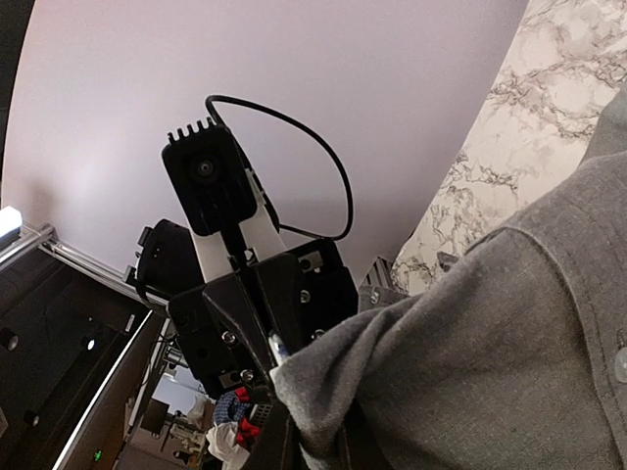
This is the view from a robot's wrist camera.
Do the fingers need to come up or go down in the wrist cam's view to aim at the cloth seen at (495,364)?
Up.
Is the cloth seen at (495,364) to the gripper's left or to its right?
Right.
